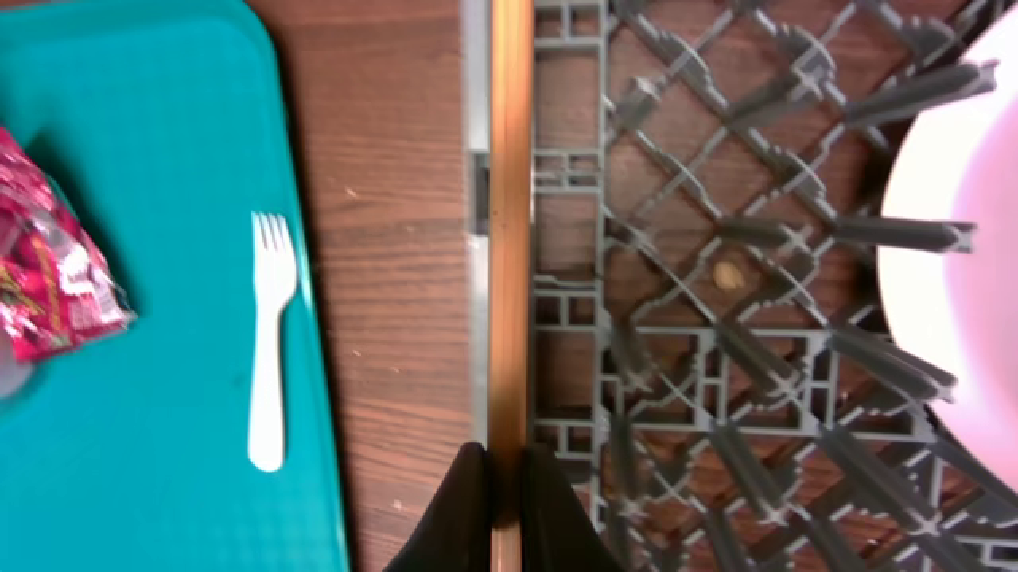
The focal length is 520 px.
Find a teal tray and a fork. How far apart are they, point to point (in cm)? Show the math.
Teal tray: pixel (143, 110), depth ≈ 30.3 cm
Fork: pixel (274, 247), depth ≈ 30.0 cm
Difference in the image plane ≈ 11.4 cm
Depth difference = 30.3 - 30.0 = 0.3 cm
Total distance = √(difference in the image plane² + depth difference²) = √(11.4² + 0.3²) = 11.4 cm
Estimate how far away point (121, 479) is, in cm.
34.7
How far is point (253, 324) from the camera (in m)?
0.314
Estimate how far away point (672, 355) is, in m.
0.273
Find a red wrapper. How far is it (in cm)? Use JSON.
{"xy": [61, 296], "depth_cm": 30.7}
